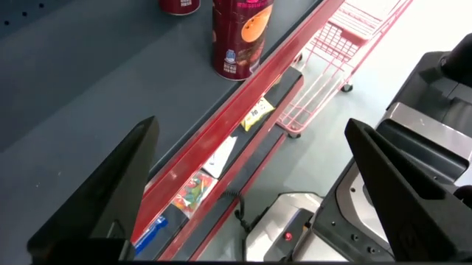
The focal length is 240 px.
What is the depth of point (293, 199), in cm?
100.9
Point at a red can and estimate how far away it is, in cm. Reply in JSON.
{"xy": [241, 15], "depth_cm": 24.3}
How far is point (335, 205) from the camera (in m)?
0.382
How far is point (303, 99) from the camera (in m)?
1.491
